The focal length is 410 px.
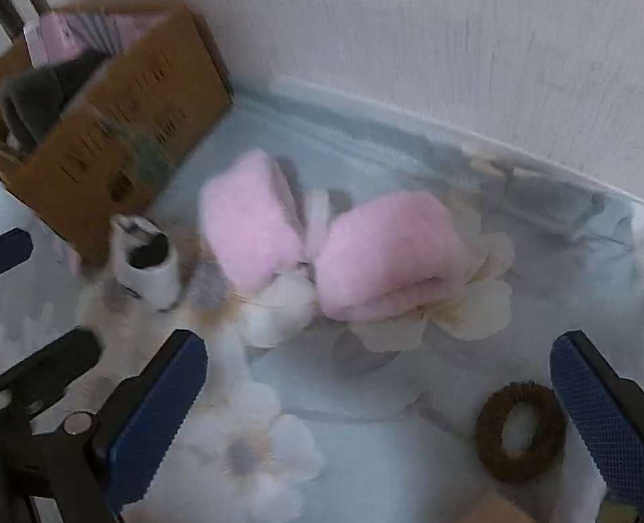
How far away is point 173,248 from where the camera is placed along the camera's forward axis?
8.82 inches

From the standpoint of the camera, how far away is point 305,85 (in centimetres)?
24.1

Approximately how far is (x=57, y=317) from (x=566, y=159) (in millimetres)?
334

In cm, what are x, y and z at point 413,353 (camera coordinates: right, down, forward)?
(4.2, 4.5, 19.0)

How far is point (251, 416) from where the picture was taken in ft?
0.64

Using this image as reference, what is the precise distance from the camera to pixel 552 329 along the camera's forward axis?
6.92 inches

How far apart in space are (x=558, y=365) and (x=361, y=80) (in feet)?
0.60

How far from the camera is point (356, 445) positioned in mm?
178

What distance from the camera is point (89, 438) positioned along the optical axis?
67 mm

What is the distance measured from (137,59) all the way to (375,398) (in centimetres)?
22.6

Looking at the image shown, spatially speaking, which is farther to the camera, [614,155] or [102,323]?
[102,323]

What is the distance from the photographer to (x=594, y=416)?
0.07 metres

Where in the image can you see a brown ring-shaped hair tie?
[520,430]

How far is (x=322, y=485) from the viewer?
17.2cm

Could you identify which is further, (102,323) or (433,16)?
(102,323)

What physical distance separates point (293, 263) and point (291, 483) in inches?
4.45

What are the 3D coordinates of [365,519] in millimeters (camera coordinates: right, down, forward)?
(16, 119, 161)

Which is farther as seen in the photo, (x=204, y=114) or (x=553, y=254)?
(x=204, y=114)
